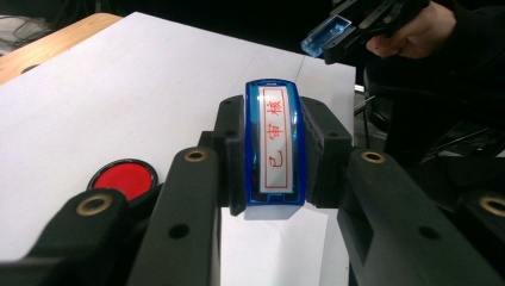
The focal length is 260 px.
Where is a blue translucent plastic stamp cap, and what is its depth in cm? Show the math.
Location: (274, 117)
Opposite edges: (275, 80), (275, 218)
Span in the image = 218 - 80 = 138 px
Physical span ~ 5.9 cm
Distance = focal length * physical span / span in the image = 260 * 5.9 / 138 = 11.1 cm
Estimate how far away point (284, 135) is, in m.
0.099
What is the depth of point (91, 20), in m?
0.560
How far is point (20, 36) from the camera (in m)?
1.411
